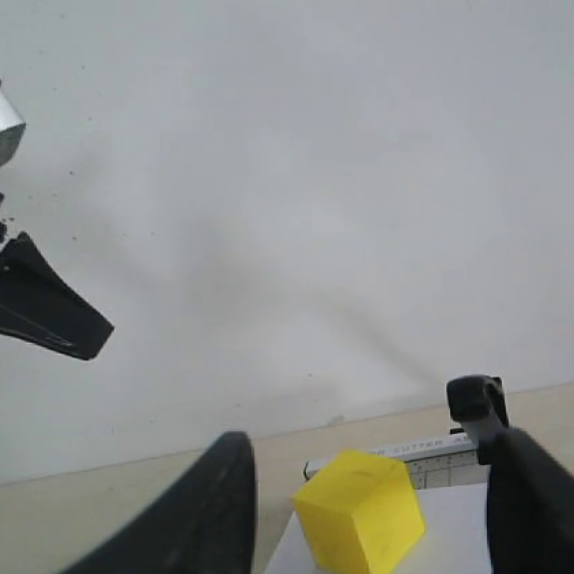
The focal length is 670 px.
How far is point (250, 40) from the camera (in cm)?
63.0
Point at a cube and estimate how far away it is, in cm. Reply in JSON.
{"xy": [359, 516], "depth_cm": 44.4}
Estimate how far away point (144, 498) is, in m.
0.74
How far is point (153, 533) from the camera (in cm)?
8.2
